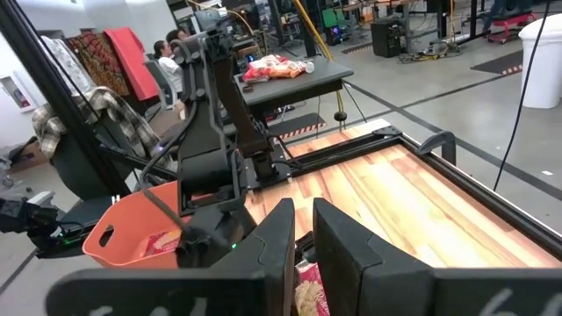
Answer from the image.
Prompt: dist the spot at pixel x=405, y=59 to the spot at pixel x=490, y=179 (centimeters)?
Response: about 338.0 cm

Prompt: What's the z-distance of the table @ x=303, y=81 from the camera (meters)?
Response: about 1.042 m

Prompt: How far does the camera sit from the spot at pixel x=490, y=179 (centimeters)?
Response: about 179.7 cm

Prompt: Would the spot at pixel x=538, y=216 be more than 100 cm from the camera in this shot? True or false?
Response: true

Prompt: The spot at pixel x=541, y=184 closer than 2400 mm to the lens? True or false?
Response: true

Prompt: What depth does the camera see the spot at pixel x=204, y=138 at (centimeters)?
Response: about 35.8 cm

